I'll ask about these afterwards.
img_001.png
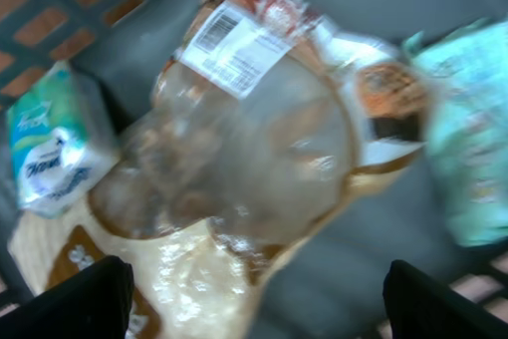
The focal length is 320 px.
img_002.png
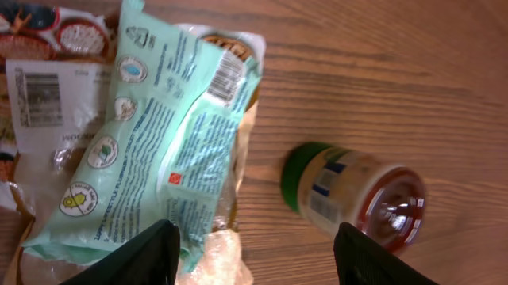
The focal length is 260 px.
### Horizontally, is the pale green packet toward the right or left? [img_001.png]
Right.

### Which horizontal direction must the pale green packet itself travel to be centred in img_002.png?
Right.

